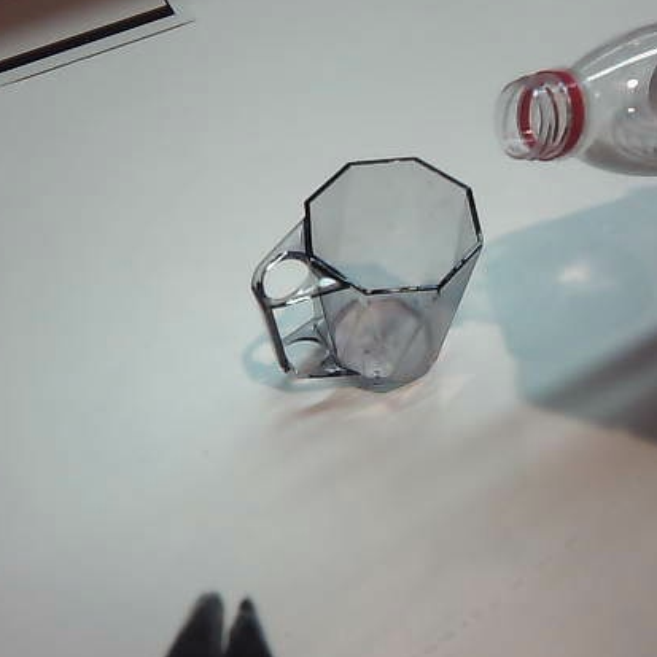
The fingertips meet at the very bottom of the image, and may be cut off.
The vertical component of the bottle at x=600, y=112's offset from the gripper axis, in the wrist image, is 23mm up.
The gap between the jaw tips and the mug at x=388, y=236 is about 304mm.
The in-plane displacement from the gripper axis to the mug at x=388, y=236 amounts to 54mm right and 58mm down.
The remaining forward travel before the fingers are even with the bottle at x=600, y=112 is 210mm.
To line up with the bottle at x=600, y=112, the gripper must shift right.
